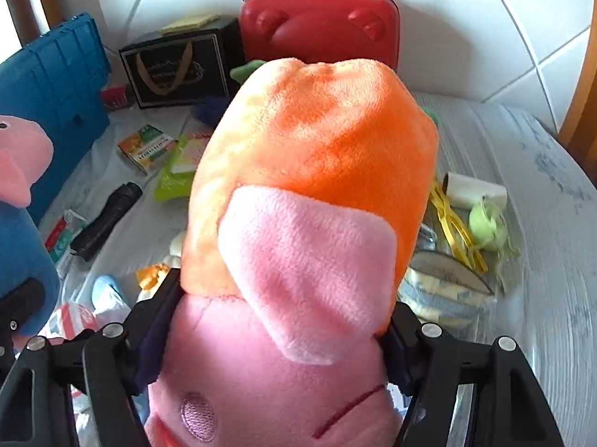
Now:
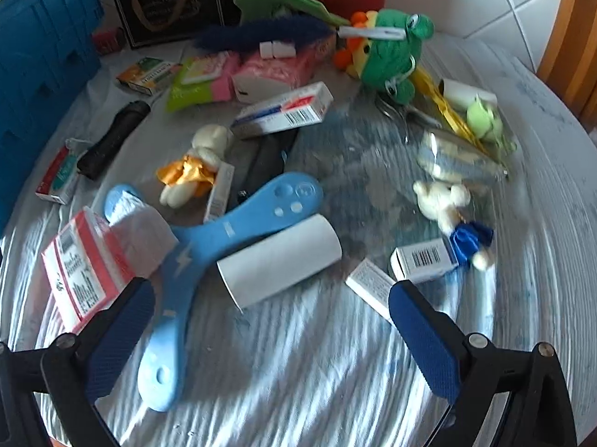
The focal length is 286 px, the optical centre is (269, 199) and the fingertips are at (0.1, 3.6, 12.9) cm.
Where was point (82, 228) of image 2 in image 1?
[66, 320]
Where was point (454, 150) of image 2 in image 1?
[435, 284]
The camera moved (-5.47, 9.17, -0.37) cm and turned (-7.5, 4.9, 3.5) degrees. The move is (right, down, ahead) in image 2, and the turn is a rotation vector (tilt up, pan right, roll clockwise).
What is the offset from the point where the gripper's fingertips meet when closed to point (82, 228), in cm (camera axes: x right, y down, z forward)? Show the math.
Match in image 1: (66, 320)
Lens distortion: too large to triangulate
Estimated depth ≈ 23.7 cm
Right of the camera ≈ -18.5 cm
Down from the camera ≈ 2.8 cm
From the fingertips = (right, down, depth) − fingertips = (-18.5, 2.8, 23.7) − (0.1, 3.6, 12.9) = (-18.6, -0.8, 10.8) cm
If I closed now, would that point be between the fingertips? no
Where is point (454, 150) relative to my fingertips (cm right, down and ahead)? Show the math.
Match in image 1: (435, 284)
Lens distortion: too large to triangulate
Estimated depth ≈ 24.8 cm
Right of the camera ≈ 19.2 cm
Down from the camera ≈ -5.1 cm
From the fingertips = (right, down, depth) − fingertips = (19.2, -5.1, 24.8) − (0.1, 3.6, 12.9) = (19.1, -8.7, 11.9) cm
If I closed now, would that point be between the fingertips? no
